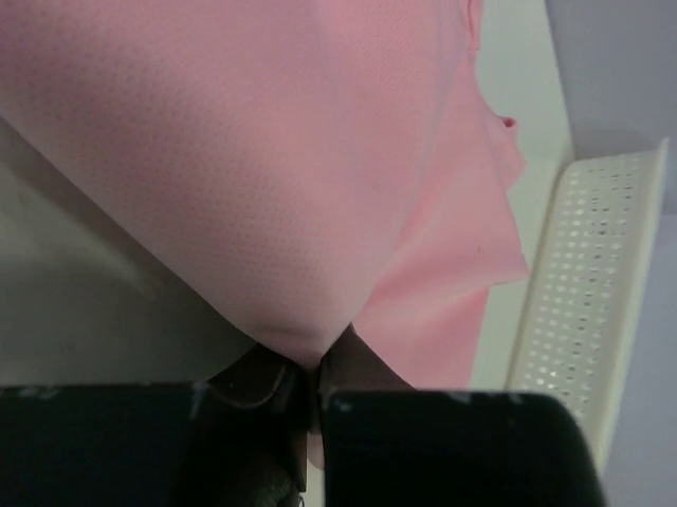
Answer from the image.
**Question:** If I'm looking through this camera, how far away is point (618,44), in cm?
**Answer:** The camera is 33.9 cm from point (618,44).

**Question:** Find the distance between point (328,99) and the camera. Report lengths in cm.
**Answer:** It's about 10.9 cm away.

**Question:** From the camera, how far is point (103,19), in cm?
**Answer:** Roughly 7.2 cm.

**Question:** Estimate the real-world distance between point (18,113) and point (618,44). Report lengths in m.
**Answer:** Roughly 0.421 m.

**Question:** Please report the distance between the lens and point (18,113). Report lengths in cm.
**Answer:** 7.4 cm from the camera.

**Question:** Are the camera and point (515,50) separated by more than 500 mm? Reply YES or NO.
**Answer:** NO

